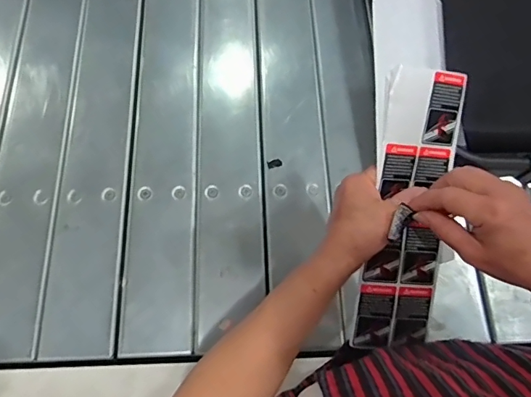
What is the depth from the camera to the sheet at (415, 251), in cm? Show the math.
Opposite edges: (431, 69), (391, 341)
Real size across the view ≈ 25.7 cm
Apparent size = √((431 − 391)² + (341 − 69)²) = 275 px
Focal length ≈ 460 px
Distance = focal length × real size ÷ apparent size = 460 × 25.7 ÷ 275 = 43.0 cm
